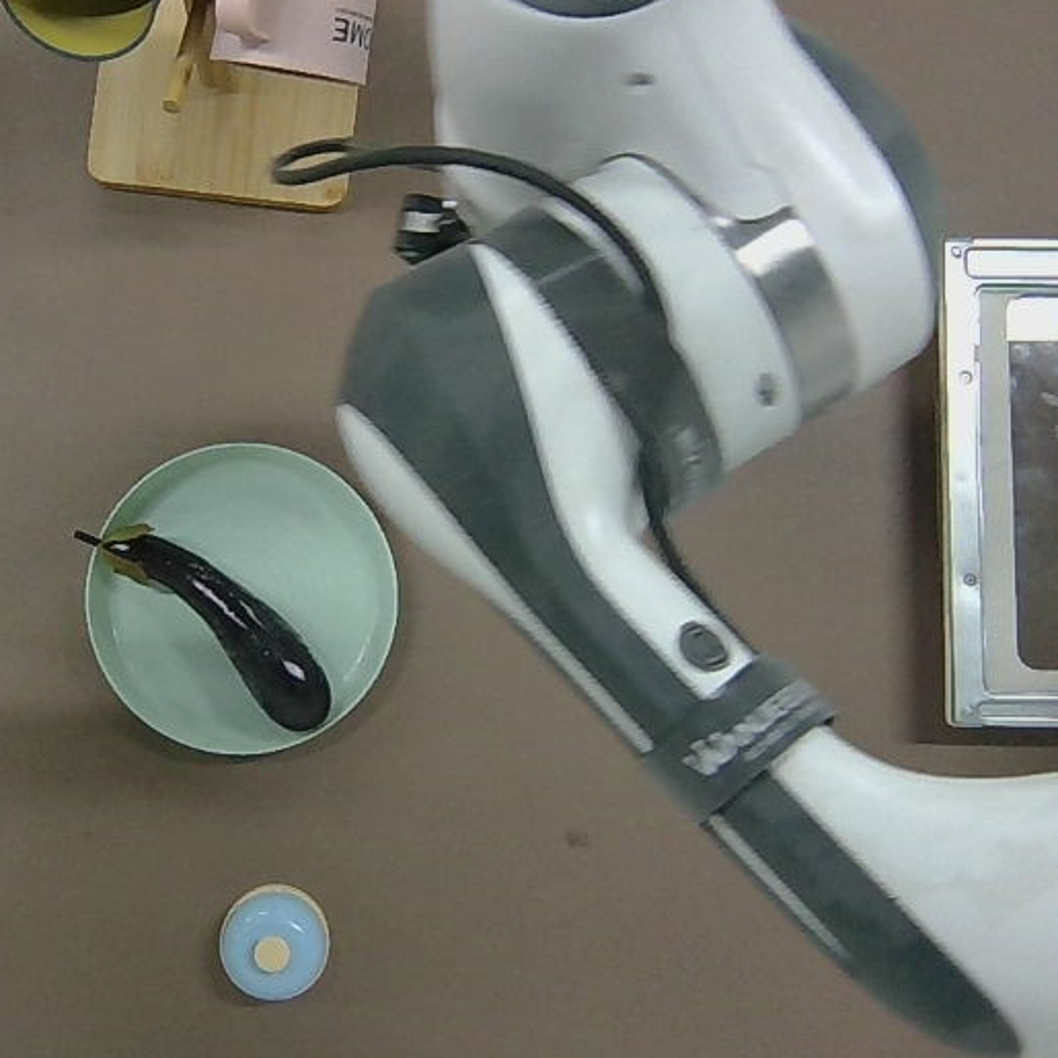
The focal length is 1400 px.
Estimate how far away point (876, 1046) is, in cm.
83.1
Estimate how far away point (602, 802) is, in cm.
84.3
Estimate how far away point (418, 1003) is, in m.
0.83
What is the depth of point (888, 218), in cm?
38.4
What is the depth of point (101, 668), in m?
0.84
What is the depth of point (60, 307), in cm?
86.7
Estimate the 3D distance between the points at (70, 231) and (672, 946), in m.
0.57
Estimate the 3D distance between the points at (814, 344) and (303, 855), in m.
0.54
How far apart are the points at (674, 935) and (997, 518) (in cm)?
31.2
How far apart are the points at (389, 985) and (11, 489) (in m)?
0.38
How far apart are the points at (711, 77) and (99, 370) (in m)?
0.54
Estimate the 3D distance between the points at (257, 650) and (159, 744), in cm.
9.4
